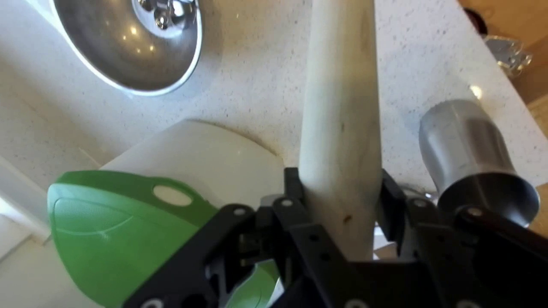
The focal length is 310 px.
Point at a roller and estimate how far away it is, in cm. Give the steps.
Location: (342, 98)
Edges: (301, 130), (379, 130)
Apparent span = 379 - 301 = 78 px
True span: about 3.8 cm
Depth = focal length * true span / apparent span = 310 * 3.8 / 78 = 15.1 cm
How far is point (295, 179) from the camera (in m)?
0.152
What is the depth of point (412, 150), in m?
0.445
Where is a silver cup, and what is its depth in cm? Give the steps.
Location: (464, 143)
Edges: (437, 191), (507, 149)
Apparent span = sqrt((507 - 437)^2 + (191 - 149)^2) = 82 px
True span: about 8.2 cm
Depth = focal length * true span / apparent span = 310 * 8.2 / 82 = 31.0 cm
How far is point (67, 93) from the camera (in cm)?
56.1
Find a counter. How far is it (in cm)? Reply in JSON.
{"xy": [257, 81], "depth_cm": 44.8}
